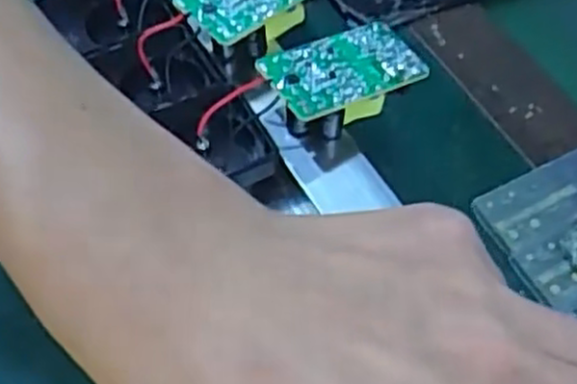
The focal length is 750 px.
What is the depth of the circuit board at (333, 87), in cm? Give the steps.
Edges: (285, 120), (416, 53)
Actual span ≈ 6.1 cm
Span in the image = √((416 − 285)² + (120 − 53)²) = 147 px
Distance from the camera = focal length × actual span ÷ span in the image = 750 × 6.1 ÷ 147 = 31.1 cm
